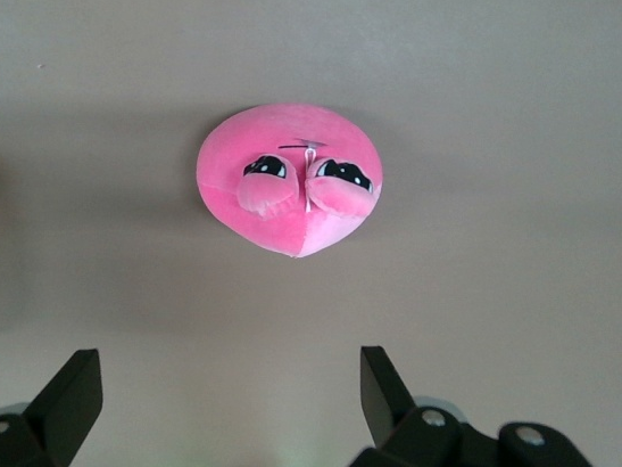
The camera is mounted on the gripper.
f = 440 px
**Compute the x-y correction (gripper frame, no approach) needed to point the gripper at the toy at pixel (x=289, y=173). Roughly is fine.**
right: 35 mm; up: 55 mm

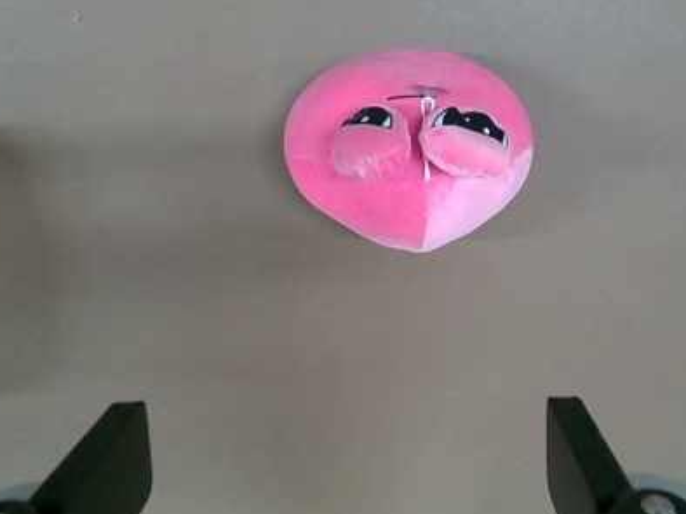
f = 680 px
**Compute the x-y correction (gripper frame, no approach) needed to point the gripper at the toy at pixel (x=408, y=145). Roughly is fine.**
right: 22 mm; up: 43 mm

